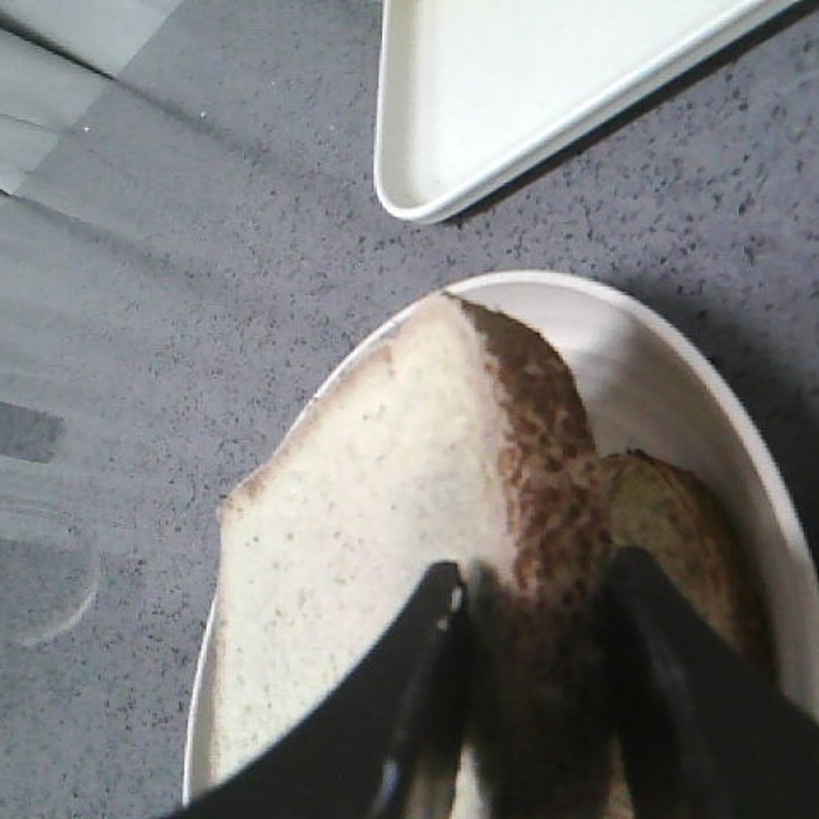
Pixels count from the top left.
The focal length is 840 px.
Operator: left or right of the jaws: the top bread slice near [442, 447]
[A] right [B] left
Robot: [B] left
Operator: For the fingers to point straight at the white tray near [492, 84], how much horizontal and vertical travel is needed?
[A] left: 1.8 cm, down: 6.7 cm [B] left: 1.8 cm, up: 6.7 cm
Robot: [B] left: 1.8 cm, up: 6.7 cm
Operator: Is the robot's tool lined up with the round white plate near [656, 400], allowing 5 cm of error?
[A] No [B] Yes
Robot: [B] Yes
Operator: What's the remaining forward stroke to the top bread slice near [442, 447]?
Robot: 1.7 cm.
